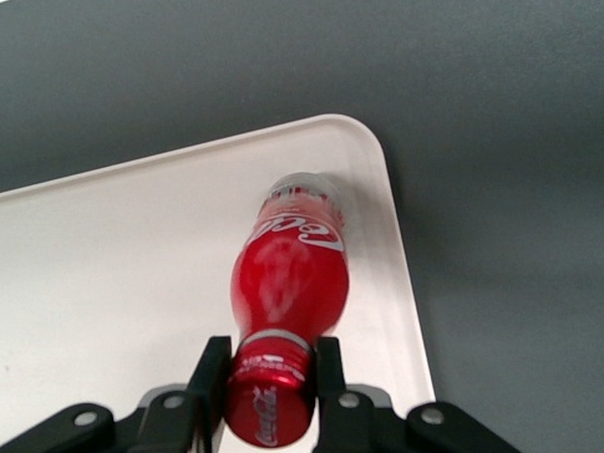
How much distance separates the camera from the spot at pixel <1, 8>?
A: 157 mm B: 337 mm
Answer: B
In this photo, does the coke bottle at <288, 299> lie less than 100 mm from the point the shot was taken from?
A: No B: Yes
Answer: A
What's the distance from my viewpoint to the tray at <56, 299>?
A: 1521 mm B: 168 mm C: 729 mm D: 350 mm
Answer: D
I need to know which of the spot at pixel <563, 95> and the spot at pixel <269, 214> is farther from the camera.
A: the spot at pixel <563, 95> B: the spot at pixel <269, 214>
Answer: A
